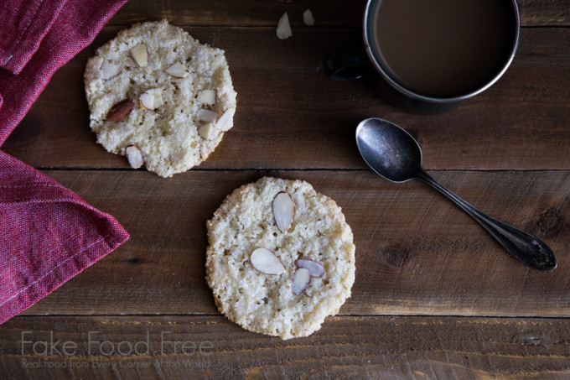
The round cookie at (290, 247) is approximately 8.8 cm in width.
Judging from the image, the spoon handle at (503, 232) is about 9.9 cm long.
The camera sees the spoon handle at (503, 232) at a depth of 44.9 cm.
